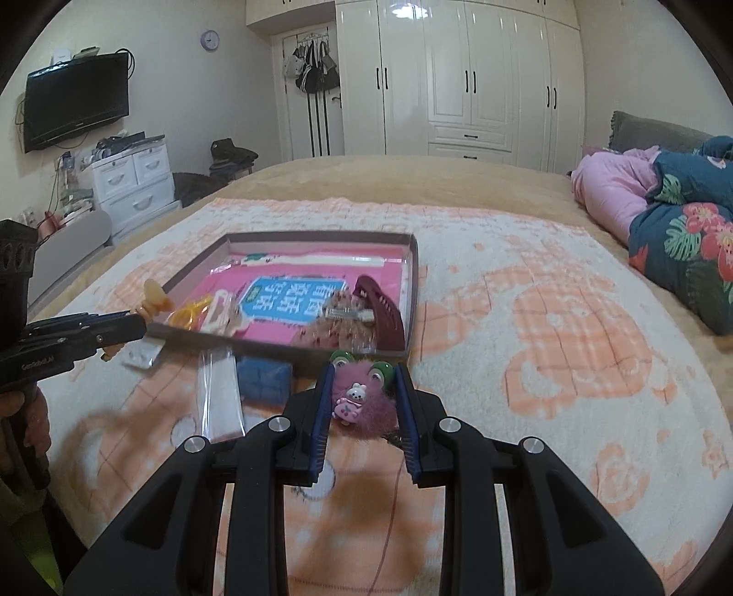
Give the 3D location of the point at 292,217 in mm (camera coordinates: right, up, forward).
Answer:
(-146, 173, 549)

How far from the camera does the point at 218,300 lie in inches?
10.89

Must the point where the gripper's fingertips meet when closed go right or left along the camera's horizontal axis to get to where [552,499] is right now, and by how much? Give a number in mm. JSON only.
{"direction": "right", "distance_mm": 48}

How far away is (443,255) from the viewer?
0.38 metres

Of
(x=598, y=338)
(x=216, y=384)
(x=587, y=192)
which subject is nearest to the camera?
(x=216, y=384)

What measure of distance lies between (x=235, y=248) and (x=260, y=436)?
0.42 metres

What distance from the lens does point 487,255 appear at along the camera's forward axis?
0.38 meters

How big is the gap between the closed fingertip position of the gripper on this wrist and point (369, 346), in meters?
0.10

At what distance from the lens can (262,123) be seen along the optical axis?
2559 millimetres

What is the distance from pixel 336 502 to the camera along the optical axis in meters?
0.14

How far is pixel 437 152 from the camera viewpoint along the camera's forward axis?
89.15 inches

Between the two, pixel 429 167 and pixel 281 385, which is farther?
pixel 429 167

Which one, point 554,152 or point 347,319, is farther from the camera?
point 554,152

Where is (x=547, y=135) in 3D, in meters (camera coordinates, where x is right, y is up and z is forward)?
(1.691, 1.531, 1.842)

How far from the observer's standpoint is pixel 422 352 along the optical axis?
0.24m

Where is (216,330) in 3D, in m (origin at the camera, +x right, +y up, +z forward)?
(-0.141, -0.027, 0.241)

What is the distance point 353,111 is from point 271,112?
119.4 cm

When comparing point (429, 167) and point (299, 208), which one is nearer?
point (299, 208)

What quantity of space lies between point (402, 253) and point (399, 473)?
292 millimetres

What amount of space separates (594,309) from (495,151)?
2472 mm

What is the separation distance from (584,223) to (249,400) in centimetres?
84.2

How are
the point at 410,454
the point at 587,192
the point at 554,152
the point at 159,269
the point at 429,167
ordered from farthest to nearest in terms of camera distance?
the point at 554,152 → the point at 429,167 → the point at 587,192 → the point at 159,269 → the point at 410,454

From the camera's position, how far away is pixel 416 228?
458mm

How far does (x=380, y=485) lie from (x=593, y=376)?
0.21 meters

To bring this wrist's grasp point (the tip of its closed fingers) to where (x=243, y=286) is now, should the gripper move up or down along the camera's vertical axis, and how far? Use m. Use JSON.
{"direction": "up", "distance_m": 0.057}

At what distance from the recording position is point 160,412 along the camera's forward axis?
0.18m

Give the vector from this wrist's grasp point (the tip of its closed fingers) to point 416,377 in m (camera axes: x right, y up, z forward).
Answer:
(0.042, -0.026, 0.093)
